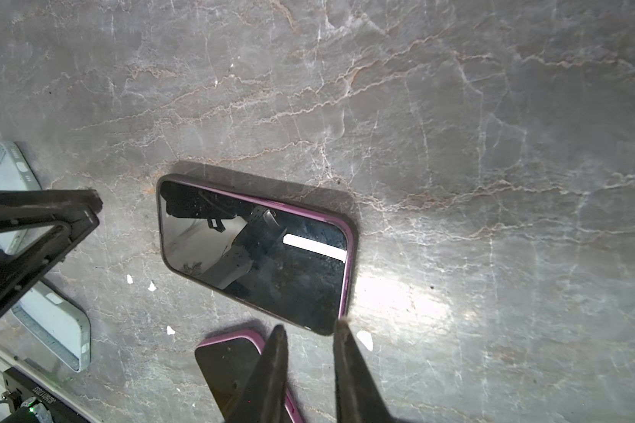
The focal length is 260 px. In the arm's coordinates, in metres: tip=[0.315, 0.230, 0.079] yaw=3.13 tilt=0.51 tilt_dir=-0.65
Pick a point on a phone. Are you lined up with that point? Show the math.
Phone: pixel (256, 250)
Spot straight below the gripper: (348, 269)
Gap right in the image ≈ -0.061 m
Gap up in the image ≈ 0.002 m
Image right, in the arm's axes = (cos(yaw), sin(yaw)) = (cos(3.13), sin(3.13)) = (-1.000, 0.012)
Image up, in the arm's axes = (-sin(yaw), cos(yaw)) = (-0.012, -1.000)
Move = gap right × image right + gap up × image up = -0.061 × (-1.000, 0.012) + 0.002 × (-0.012, -1.000) = (0.061, -0.003) m
Goal = tip + move = (0.315, 0.230) + (0.061, -0.003) = (0.376, 0.227) m
Length of the move = √(0.061² + (-0.003)²) = 0.061 m
Lined up (within 0.02 m)? 0.061 ≥ 0.02, so no
